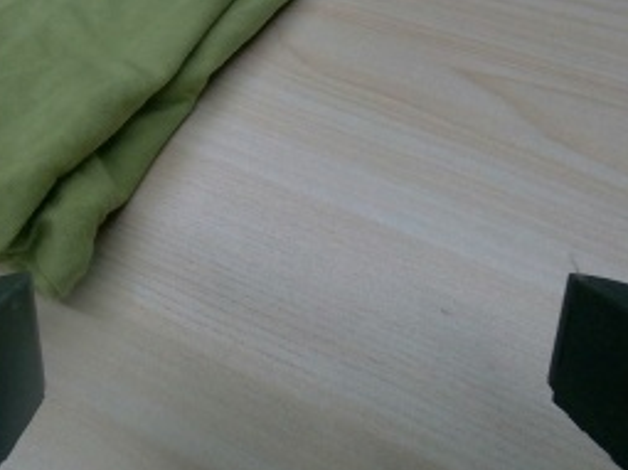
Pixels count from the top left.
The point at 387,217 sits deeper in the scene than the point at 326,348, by 2.1 cm.
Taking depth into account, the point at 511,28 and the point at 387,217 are 9.5 cm apart.
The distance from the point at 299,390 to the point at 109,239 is 6.9 cm.
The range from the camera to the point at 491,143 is 17.5 cm.
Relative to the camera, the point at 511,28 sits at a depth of 20.3 cm.
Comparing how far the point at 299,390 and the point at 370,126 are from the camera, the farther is the point at 370,126.
